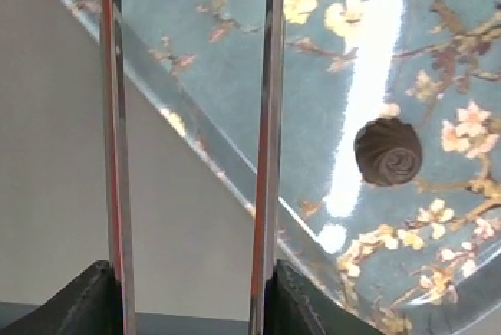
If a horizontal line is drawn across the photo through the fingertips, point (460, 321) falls below it.
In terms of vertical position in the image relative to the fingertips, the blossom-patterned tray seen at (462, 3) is further up.
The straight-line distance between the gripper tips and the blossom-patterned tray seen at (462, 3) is 16.7 centimeters.
